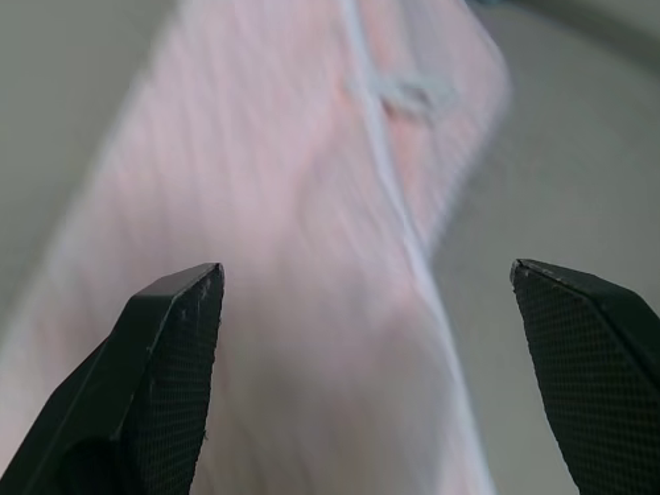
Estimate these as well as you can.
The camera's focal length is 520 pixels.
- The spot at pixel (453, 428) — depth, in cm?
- Somewhere near 16.6 cm.
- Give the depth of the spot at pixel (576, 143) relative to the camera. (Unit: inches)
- The depth is 11.4 in.
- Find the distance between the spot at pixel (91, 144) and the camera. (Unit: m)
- Its depth is about 0.223 m.
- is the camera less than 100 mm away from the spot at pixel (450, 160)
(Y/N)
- N.
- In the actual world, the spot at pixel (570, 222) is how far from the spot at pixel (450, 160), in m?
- Close to 0.063 m.
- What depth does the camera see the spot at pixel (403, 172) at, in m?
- Estimated at 0.240 m.
